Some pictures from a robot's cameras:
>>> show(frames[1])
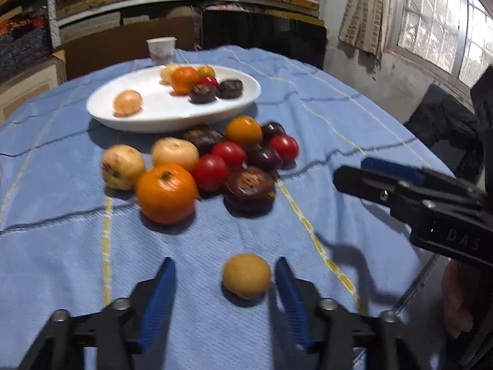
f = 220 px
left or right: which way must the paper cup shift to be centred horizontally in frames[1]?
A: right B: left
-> A: right
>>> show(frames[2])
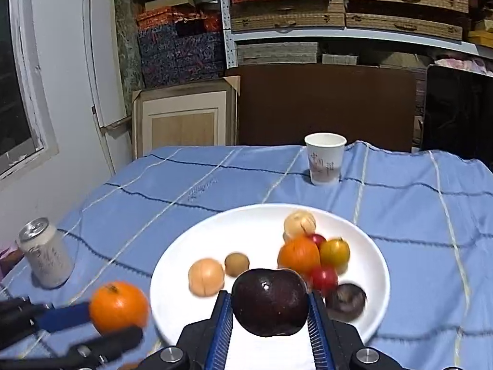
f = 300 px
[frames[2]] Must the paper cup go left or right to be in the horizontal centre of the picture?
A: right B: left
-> B: left
